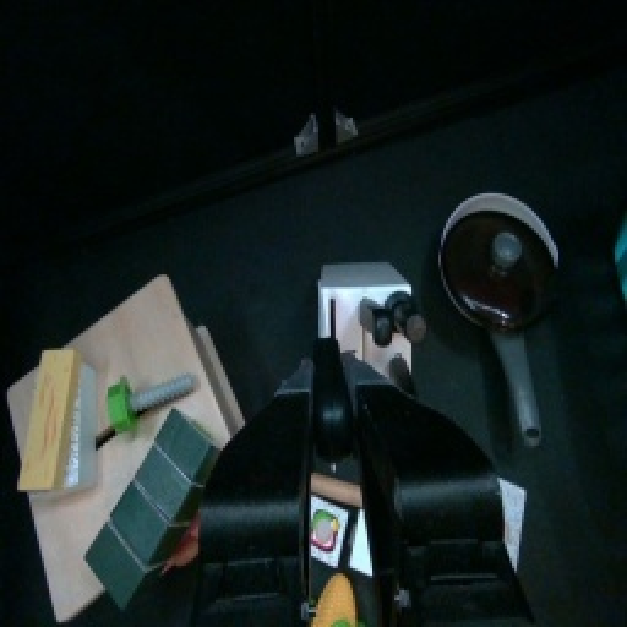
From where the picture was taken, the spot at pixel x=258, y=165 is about 503 mm away.
